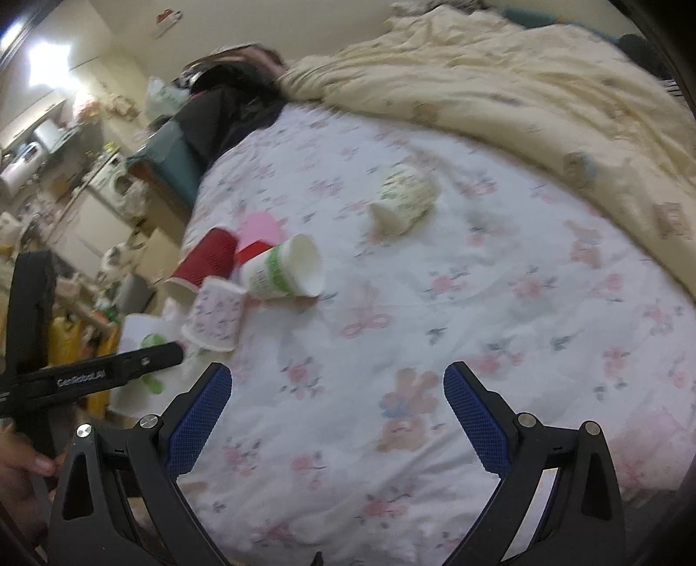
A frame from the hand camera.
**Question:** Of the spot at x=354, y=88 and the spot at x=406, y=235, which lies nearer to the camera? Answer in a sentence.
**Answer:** The closer one is the spot at x=406, y=235.

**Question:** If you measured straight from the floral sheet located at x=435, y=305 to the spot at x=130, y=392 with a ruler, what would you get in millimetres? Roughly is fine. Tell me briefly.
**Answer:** Estimated: 283 millimeters.

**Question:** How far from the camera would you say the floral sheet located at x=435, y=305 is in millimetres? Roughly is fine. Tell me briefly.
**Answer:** Roughly 258 millimeters.

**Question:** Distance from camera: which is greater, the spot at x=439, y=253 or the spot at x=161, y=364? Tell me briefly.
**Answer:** Looks like the spot at x=439, y=253.

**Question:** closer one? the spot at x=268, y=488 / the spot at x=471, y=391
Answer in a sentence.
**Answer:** That's the spot at x=471, y=391.

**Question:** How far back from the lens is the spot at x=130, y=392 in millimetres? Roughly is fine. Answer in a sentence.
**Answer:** That's 143 millimeters.

